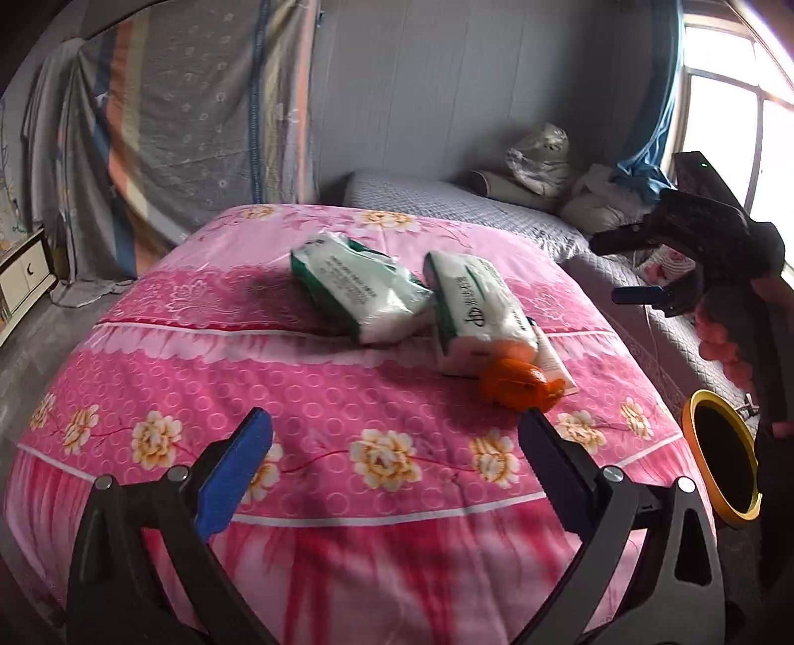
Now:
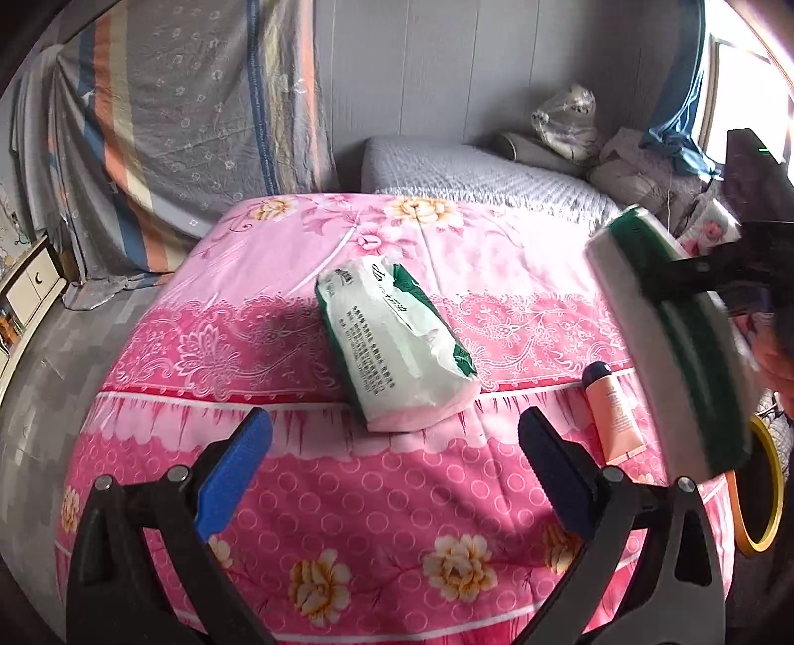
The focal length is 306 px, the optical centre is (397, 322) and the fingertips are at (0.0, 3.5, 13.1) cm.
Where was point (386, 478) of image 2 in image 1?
[326, 379]
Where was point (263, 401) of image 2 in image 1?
[235, 328]
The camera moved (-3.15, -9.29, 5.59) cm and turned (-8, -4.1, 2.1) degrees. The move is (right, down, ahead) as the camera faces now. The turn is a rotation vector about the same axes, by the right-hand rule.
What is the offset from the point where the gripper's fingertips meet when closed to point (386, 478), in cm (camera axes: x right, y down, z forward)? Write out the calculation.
In image 1: (326, 379)
Lens distortion: too large to triangulate
Depth by eye: about 19.0 cm
Right of the camera: about -0.7 cm
Down from the camera: about 10.7 cm
Offset = (right, down, depth) - fingertips = (-0.7, 10.7, 19.0) - (0.0, 3.5, 13.1) = (-0.7, 7.2, 5.9) cm
Would the fingertips close on that exact spot? no
